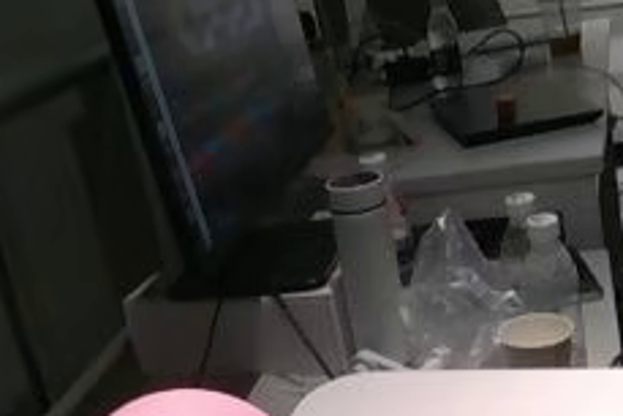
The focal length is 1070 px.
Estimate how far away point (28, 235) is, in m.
1.442
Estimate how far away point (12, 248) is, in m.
1.404
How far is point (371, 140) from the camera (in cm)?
162.9
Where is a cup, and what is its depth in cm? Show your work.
Position in the image: (534, 338)
Edges: (496, 341), (572, 341)
Size in pixels = 572 − 496 = 76 px
Real size ≈ 7.2 cm
Distance from the camera = focal length × real size ÷ size in pixels = 1070 × 7.2 ÷ 76 = 101.4 cm
